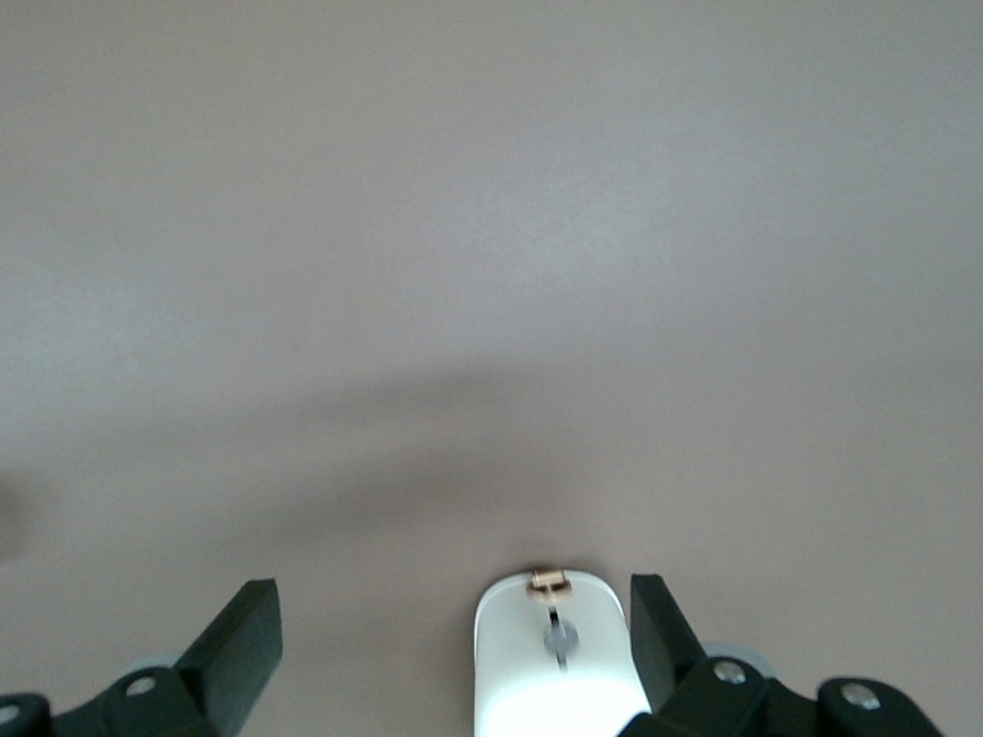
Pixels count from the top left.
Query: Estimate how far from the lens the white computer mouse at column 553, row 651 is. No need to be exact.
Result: 43 centimetres.
